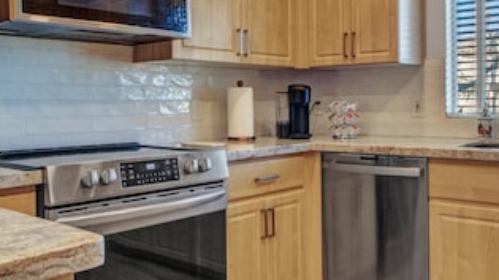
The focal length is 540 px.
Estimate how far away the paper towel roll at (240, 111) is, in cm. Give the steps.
Endpoints: (240, 80), (240, 141)
Actual size ≈ 34.9 cm
Size in the image = 141 − 80 = 61 px
Depth = focal length × actual size ÷ size in the image = 540 × 34.9 ÷ 61 = 309.0 cm
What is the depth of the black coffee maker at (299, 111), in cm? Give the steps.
Endpoints: (299, 83), (299, 139)
Actual size ≈ 34.5 cm
Size in the image = 139 − 83 = 56 px
Depth = focal length × actual size ÷ size in the image = 540 × 34.5 ÷ 56 = 332.7 cm
